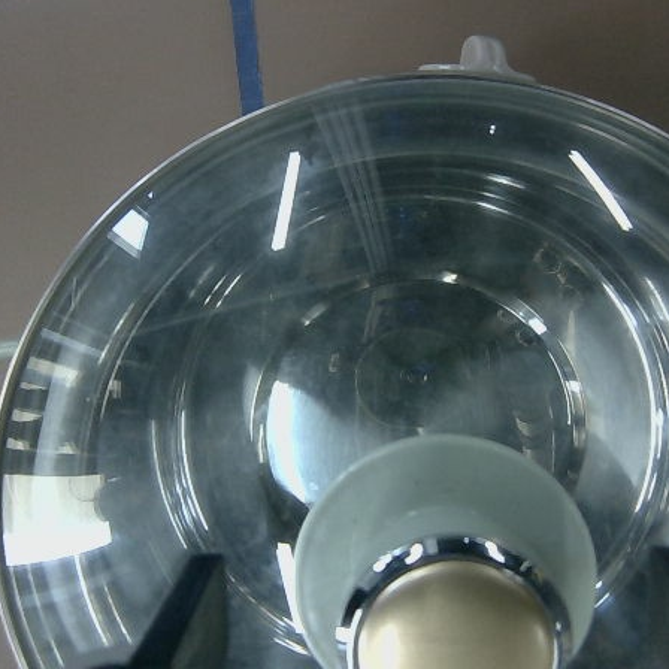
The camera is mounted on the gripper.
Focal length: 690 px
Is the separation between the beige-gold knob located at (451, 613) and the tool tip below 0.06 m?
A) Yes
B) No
A)

